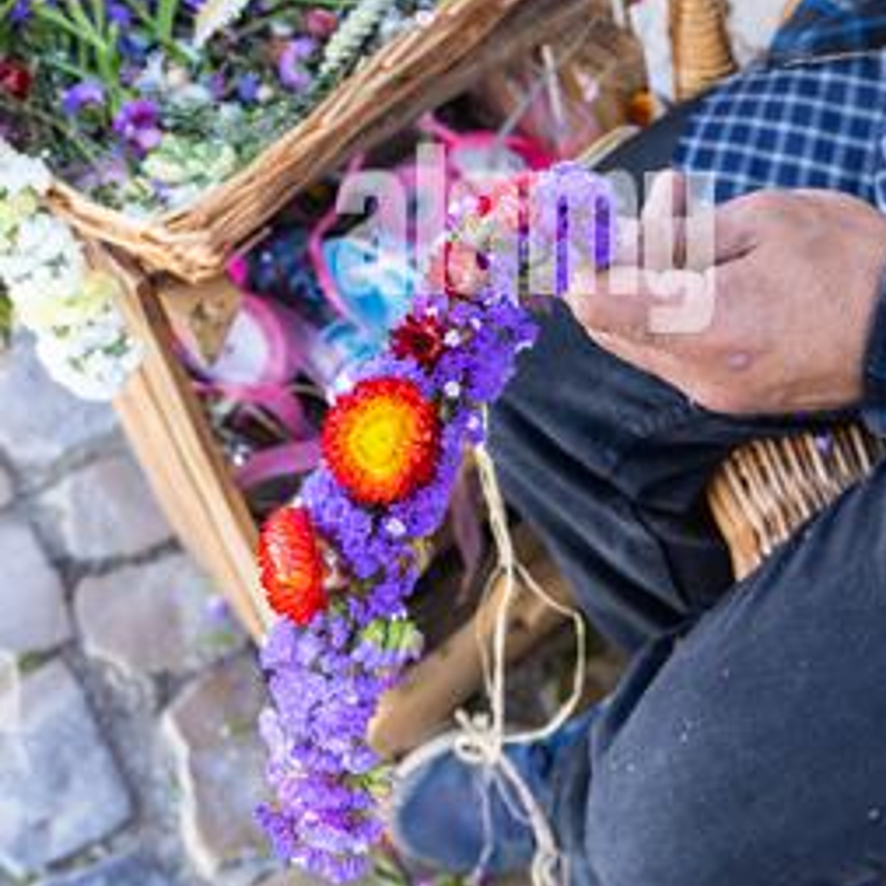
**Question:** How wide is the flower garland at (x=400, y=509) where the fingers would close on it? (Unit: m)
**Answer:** 0.06

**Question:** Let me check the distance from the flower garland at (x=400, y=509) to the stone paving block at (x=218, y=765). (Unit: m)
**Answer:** 0.56

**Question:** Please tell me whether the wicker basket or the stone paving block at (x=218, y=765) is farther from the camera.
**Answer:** stone paving block

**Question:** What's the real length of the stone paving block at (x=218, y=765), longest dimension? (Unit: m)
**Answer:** 0.13

